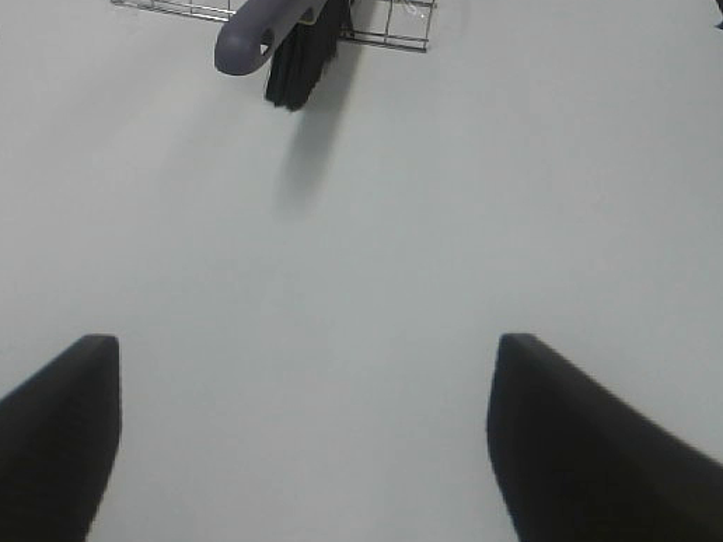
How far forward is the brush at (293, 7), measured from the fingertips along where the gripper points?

0.363 m from the fingertips.

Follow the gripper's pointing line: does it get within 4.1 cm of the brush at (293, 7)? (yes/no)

yes

